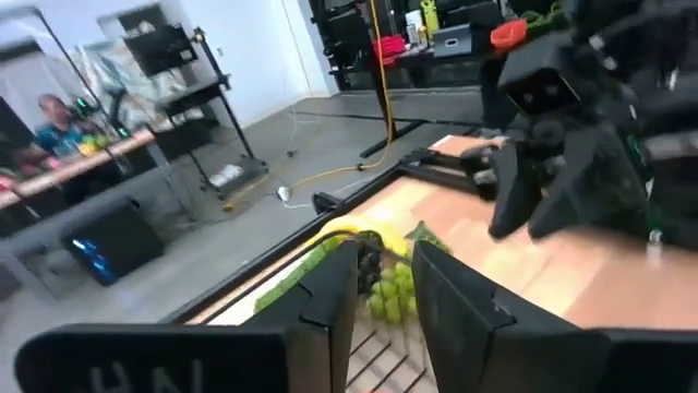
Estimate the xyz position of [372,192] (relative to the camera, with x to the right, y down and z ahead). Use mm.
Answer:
(41, -14, 724)

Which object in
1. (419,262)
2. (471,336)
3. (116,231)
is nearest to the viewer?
(471,336)

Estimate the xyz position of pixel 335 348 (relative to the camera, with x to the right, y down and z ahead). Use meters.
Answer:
(-0.004, 0.032, 0.075)

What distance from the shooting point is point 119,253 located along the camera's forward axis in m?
2.36

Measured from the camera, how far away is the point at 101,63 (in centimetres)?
291.9

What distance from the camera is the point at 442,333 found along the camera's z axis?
0.08 m

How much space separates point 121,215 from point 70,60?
151.0 cm

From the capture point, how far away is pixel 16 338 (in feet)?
6.50

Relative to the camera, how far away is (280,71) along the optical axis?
436.7 cm

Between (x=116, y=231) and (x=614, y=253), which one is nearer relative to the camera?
(x=614, y=253)

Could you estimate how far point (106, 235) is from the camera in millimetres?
2307

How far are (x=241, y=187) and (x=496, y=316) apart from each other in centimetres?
324.7

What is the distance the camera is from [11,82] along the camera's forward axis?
2.72 meters

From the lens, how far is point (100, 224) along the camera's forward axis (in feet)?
7.51

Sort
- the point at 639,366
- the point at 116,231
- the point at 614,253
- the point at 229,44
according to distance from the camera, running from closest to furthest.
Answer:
1. the point at 639,366
2. the point at 614,253
3. the point at 116,231
4. the point at 229,44

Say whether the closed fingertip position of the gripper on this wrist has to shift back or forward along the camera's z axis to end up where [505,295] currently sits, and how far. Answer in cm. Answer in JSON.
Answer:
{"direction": "back", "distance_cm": 3.8}

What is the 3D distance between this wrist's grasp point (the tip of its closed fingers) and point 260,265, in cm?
48.7

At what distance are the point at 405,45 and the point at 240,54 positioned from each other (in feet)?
7.90

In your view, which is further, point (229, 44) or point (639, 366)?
point (229, 44)

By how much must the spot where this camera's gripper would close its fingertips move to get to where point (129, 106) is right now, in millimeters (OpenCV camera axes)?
(-1897, -804, 2849)

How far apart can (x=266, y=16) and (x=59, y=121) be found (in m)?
2.43

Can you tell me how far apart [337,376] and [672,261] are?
47.2 cm

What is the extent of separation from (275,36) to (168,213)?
247.4 centimetres

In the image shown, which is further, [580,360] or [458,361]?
[458,361]

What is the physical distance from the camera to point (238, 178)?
127.45 inches

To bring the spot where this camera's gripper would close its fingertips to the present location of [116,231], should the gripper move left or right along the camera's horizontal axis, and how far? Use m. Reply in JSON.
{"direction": "left", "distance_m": 1.588}

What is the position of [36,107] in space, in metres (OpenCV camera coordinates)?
(-2.541, -0.738, 2.809)
